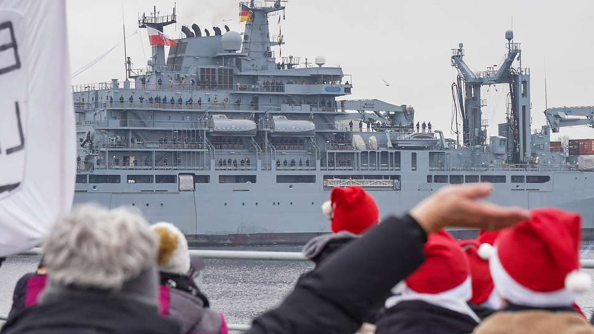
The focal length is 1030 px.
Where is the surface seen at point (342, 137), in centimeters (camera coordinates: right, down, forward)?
(251, -163, 5782)

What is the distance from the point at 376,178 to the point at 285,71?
7717mm

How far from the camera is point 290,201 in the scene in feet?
173

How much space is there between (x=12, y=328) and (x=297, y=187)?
5112cm

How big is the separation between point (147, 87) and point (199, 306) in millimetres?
53144

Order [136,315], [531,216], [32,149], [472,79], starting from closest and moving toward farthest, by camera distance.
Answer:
[136,315] < [531,216] < [32,149] < [472,79]

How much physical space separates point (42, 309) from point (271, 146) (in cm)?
5430

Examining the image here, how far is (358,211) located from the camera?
141 inches

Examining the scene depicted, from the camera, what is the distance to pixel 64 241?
1889 millimetres

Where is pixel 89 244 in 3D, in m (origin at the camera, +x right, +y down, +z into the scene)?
(-0.38, 0.14, 1.86)

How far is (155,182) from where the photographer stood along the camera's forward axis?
173 feet

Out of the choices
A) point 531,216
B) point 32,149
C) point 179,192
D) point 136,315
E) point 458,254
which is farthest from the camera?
point 179,192

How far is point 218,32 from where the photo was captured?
186ft

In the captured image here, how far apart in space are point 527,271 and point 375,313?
1.29 m

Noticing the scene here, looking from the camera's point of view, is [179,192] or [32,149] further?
[179,192]

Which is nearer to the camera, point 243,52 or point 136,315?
point 136,315

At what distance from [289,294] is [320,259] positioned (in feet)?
4.34

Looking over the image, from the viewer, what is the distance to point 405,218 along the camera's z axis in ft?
6.80

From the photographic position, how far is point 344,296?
1998 millimetres

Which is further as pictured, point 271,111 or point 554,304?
point 271,111

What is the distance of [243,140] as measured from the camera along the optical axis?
5547cm

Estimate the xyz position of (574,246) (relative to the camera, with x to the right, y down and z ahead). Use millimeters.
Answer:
(594, 171, 2235)

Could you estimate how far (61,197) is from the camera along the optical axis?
353 cm
